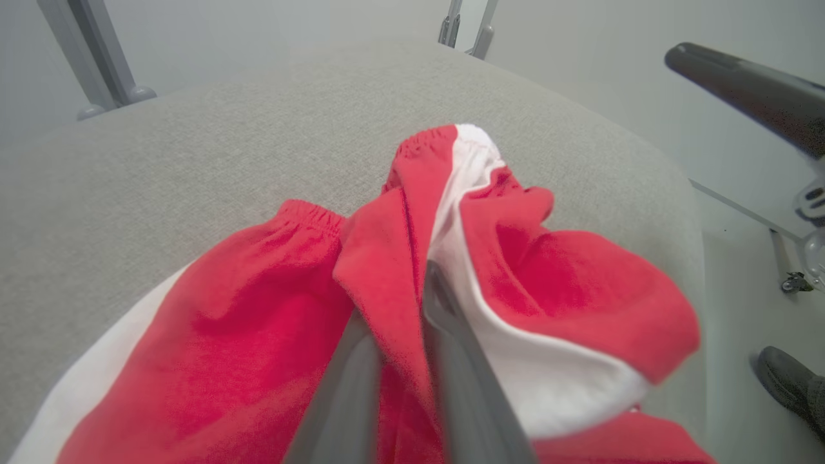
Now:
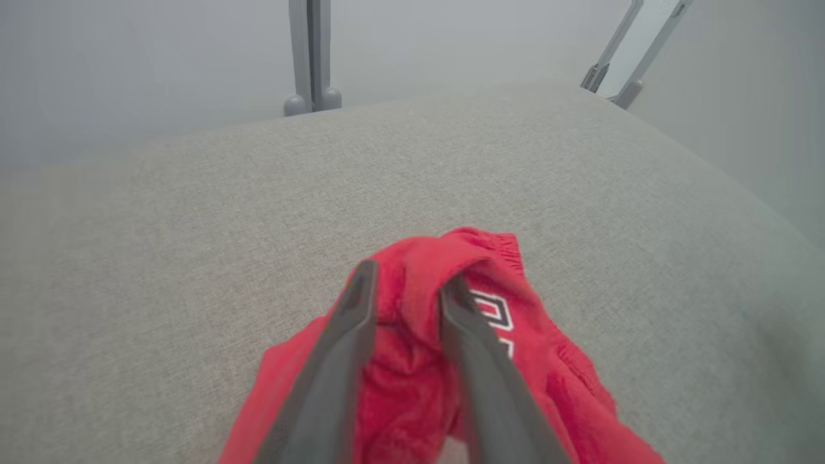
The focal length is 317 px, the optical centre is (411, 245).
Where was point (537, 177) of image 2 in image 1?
[366, 143]
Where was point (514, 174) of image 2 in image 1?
[337, 146]
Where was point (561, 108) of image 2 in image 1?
[397, 62]
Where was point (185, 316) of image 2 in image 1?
out of view
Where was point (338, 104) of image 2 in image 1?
[155, 105]
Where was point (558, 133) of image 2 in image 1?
[392, 88]
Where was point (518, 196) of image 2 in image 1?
[341, 171]
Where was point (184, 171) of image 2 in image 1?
out of view
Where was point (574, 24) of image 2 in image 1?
out of view
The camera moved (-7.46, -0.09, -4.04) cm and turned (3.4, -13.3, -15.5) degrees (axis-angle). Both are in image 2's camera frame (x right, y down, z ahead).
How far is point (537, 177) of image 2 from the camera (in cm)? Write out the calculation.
In image 1: (366, 143)
Lens distortion: small
Without the rotation = (366, 143) rotated by (-3.4, 13.3, 15.5) degrees = (465, 165)
Shift in x = 465 - 537 = -72 px
Pixels from centre = 465 - 411 = 54 px
Depth = (focal length * move right - pixels from centre * move ahead) / shift = (317 * (-7.46) - 54 * (-4.04)) / (-72) = (-2364.82 - (-218.16)) / (-72) = -2146.66 / (-72) = 29.8 cm
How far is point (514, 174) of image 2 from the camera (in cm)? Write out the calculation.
In image 1: (337, 146)
Lens distortion: small
Without the rotation = (337, 146) rotated by (-3.4, 13.3, 15.5) degrees = (437, 162)
Shift in x = 437 - 514 = -77 px
Pixels from centre = 437 - 411 = 26 px
Depth = (focal length * move right - pixels from centre * move ahead) / shift = (317 * (-7.46) - 26 * (-4.04)) / (-77) = (-2364.82 - (-105.04)) / (-77) = -2259.78 / (-77) = 29.3 cm
